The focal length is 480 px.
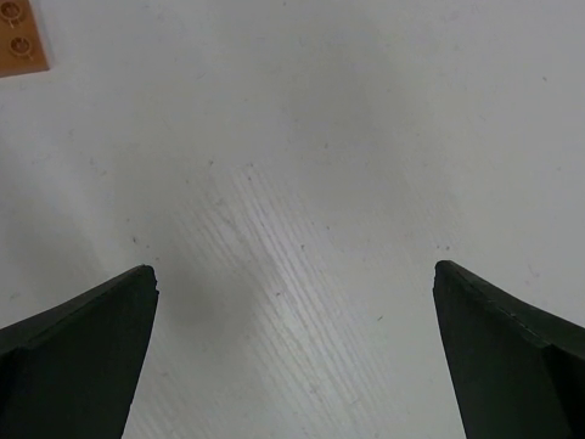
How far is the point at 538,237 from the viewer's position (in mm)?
302

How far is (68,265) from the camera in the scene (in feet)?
0.731

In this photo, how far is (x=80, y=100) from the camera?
0.229m

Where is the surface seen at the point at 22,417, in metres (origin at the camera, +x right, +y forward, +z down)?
(-0.046, 0.084, 0.034)

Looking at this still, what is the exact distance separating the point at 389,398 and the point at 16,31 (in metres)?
0.259

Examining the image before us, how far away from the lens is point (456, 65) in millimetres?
292

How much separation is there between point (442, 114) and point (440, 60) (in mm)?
34

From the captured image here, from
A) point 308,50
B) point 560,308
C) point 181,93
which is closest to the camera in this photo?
point 181,93

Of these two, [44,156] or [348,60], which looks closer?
[44,156]

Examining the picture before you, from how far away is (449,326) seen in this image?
0.431ft

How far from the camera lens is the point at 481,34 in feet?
0.982

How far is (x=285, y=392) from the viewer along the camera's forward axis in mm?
248

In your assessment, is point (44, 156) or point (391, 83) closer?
point (44, 156)

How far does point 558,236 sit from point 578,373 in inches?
10.80

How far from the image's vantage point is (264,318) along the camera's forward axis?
24.7 cm

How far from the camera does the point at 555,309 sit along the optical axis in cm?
30.2

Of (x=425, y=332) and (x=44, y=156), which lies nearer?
(x=44, y=156)

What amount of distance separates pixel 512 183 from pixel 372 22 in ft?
0.434

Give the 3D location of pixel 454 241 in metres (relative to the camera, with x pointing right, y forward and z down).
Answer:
(0.097, 0.283, 0.013)

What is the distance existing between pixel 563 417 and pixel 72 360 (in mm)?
91

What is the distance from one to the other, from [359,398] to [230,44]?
20.1cm

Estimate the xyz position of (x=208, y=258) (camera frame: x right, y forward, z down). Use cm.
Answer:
(-4.1, 24.1, 1.9)

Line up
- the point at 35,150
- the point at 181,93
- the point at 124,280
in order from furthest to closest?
the point at 181,93 → the point at 35,150 → the point at 124,280
